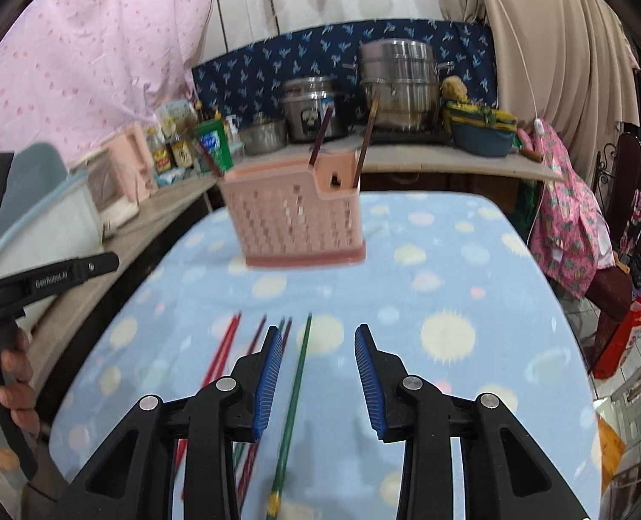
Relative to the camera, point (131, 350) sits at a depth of 29.0cm.
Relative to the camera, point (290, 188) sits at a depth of 31.2cm.
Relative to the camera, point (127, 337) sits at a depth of 31.2cm.
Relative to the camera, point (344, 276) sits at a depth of 34.8cm.
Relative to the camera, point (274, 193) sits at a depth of 31.9cm.
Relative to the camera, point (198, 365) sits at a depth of 26.4cm.
